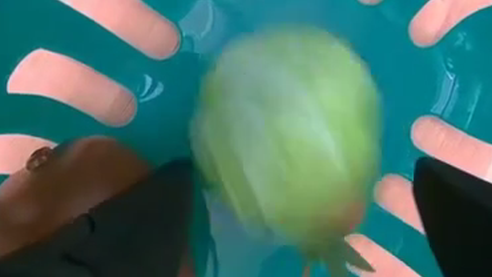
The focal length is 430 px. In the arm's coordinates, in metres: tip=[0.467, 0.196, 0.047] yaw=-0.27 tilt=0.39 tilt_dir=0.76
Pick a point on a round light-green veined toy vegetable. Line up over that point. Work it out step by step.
Round light-green veined toy vegetable: pixel (286, 119)
Where the gripper would land: (307, 180)
Gap right in the image ~ -0.008 m
Gap up in the image ~ 0.015 m
Image right, in the arm's axes = (cos(yaw), sin(yaw)) = (cos(-0.27), sin(-0.27)) = (0.964, -0.267)
Image up, in the arm's axes = (-sin(yaw), cos(yaw)) = (0.267, 0.964)
Move = gap right * image right + gap up * image up = -0.008 * (0.964, -0.267) + 0.015 * (0.267, 0.964) = (-0.004, 0.017) m
Goal = tip + move = (0.467, 0.196) + (-0.004, 0.017) = (0.463, 0.213) m
Length of the move = sqrt((-0.004)**2 + 0.017**2) = 0.017 m
Lined up before moving (within 0.02 m)? 0.017 < 0.02, so yes
